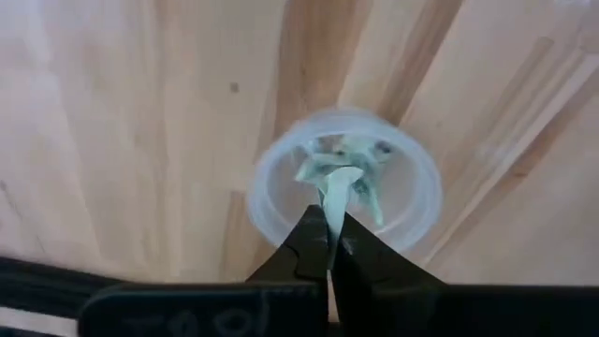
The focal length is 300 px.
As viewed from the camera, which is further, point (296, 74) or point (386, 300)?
point (296, 74)

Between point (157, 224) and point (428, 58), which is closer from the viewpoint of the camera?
point (428, 58)

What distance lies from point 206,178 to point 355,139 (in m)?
0.125

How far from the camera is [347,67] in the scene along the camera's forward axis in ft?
0.581

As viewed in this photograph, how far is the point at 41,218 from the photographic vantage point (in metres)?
0.271

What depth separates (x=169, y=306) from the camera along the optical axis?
0.036m

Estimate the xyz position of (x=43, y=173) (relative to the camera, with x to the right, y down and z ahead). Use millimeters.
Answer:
(-206, 2, 239)

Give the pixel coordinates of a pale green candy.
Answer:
[339,185]

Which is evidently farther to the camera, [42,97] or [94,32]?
[42,97]

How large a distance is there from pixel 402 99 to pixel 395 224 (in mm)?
77

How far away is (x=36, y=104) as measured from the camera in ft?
0.665

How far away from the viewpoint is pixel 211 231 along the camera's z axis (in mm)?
268

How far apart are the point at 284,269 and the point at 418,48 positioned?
0.154 meters

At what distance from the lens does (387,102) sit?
18.8cm

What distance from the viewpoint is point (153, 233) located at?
0.899ft

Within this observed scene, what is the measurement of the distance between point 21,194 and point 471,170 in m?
0.361

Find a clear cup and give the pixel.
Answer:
(415,157)

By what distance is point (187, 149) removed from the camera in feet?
0.713

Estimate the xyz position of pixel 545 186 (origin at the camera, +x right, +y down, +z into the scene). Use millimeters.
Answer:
(177, 11, 219)
